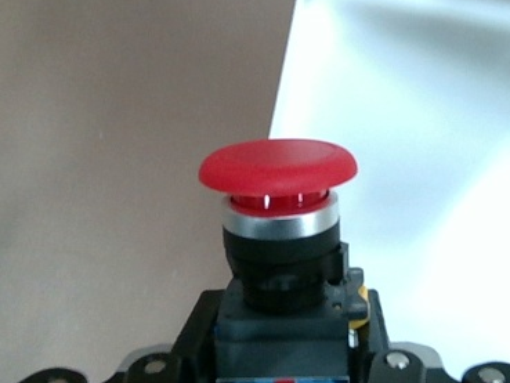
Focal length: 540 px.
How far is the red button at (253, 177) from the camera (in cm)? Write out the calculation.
Actual span ≈ 3.7 cm
Endpoints: (199, 177), (350, 177)
Span in the image = 350 - 199 = 151 px
Distance from the camera = focal length × actual span / span in the image = 540 × 3.7 / 151 = 13.2 cm
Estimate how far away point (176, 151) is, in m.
0.359
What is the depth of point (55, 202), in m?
0.365
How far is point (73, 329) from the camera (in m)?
0.384
